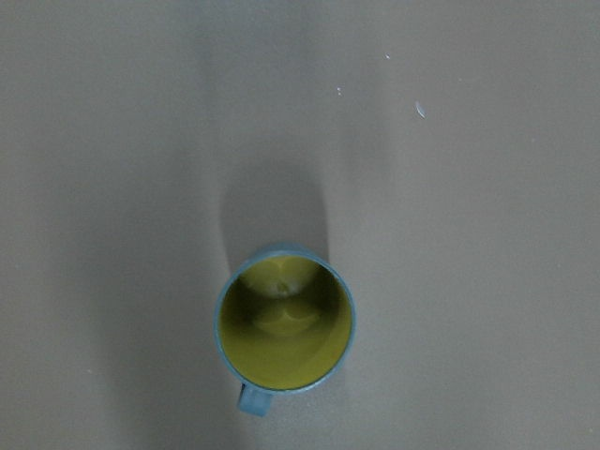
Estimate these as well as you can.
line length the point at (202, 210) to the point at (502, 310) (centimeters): 25.9
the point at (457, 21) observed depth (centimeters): 34.5
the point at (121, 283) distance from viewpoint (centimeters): 33.8
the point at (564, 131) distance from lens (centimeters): 35.6
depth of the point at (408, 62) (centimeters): 34.5
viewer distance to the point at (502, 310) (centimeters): 36.0
